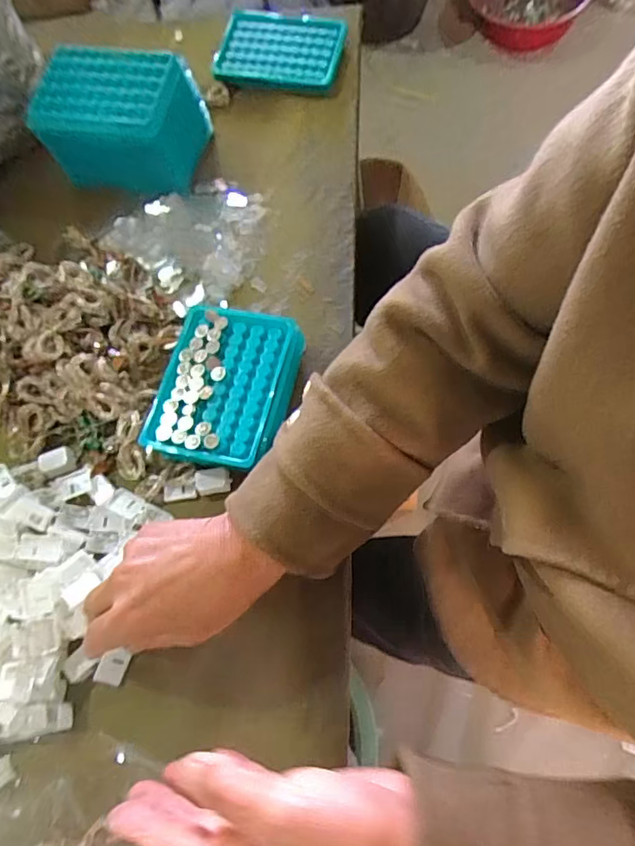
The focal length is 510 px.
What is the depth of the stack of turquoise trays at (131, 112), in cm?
49.0
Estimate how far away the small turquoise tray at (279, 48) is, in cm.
55.3
